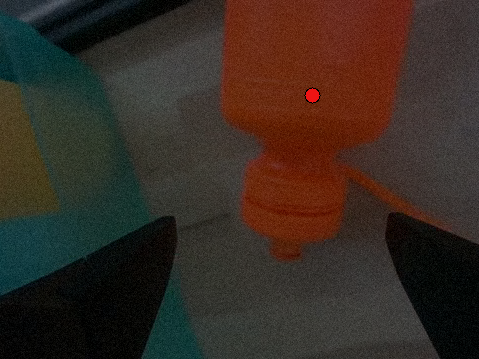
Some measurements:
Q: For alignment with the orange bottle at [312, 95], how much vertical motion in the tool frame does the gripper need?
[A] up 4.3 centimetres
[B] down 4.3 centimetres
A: [A]
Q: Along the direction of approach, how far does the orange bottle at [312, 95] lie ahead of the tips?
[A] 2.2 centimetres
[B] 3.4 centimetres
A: [A]
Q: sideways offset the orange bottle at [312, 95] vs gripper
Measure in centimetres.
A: right 0.9 centimetres
